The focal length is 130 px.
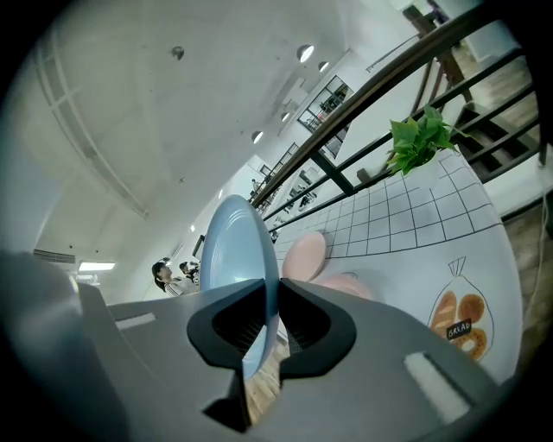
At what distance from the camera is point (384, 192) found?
0.371m

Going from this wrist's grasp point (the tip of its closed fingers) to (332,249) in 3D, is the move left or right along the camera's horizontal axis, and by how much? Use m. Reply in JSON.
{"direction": "right", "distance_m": 0.206}

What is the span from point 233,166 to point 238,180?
90.2 cm

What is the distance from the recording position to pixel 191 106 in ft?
7.174

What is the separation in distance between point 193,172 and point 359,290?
4809mm

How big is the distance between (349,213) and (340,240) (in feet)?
0.393

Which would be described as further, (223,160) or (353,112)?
(223,160)

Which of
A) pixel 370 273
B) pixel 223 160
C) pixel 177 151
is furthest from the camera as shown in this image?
pixel 223 160

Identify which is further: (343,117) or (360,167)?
(360,167)

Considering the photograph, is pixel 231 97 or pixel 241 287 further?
pixel 231 97

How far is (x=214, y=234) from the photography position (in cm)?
22.4

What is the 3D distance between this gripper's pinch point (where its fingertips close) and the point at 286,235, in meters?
0.752

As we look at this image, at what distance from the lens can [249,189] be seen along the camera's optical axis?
5738 millimetres

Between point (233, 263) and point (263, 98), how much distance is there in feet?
19.700

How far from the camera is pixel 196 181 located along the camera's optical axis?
3.815 meters

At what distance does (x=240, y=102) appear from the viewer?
3391 millimetres

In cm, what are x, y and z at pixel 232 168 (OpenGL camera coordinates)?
(-174.7, 177.0, -468.6)

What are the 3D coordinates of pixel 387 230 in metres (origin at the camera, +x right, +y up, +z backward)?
(0.305, -0.045, -0.296)

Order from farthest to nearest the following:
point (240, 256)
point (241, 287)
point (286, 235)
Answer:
1. point (286, 235)
2. point (240, 256)
3. point (241, 287)

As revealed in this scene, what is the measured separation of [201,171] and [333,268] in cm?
474.4

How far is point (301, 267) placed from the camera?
0.521 m

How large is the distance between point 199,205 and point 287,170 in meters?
4.143

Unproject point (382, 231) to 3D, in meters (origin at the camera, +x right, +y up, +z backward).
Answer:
(0.299, -0.049, -0.310)

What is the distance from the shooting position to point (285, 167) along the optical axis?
0.789 metres

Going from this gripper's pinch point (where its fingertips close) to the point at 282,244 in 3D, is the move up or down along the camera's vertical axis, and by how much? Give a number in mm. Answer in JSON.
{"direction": "down", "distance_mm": 139}

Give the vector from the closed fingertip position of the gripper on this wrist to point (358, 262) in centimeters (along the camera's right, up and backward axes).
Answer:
(23.7, -8.4, -21.6)

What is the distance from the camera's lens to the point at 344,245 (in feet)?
1.331
